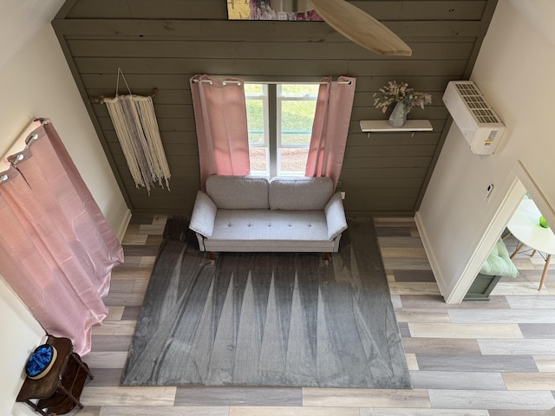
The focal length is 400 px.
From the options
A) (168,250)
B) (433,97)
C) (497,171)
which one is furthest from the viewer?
(168,250)

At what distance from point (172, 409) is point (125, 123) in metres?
2.47

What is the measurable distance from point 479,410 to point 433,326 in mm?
744

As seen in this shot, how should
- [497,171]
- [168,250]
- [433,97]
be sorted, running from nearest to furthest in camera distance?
[497,171], [433,97], [168,250]

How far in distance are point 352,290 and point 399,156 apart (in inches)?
55.7

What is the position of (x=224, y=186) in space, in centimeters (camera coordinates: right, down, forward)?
(-54, -22, 407)

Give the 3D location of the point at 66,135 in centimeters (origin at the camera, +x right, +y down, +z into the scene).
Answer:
(-175, -60, 332)

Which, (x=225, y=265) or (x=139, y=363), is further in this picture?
(x=225, y=265)

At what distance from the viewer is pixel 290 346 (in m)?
3.49

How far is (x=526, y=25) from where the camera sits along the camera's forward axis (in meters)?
2.63

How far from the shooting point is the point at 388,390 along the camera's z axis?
10.6 feet

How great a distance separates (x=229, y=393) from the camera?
322 cm

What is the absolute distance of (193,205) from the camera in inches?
168

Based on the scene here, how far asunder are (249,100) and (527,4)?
2.21m

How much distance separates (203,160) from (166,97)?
70 cm

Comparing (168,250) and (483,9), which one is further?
(168,250)

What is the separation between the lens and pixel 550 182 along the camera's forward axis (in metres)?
2.44

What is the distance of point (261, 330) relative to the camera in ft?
11.8

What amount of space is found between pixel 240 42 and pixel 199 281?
7.35 feet

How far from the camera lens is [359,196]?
4402 mm

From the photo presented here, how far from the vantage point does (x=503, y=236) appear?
4.43m

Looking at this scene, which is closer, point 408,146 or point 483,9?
point 483,9

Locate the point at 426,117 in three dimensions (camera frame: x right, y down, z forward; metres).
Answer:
(1.37, -0.84, 3.71)
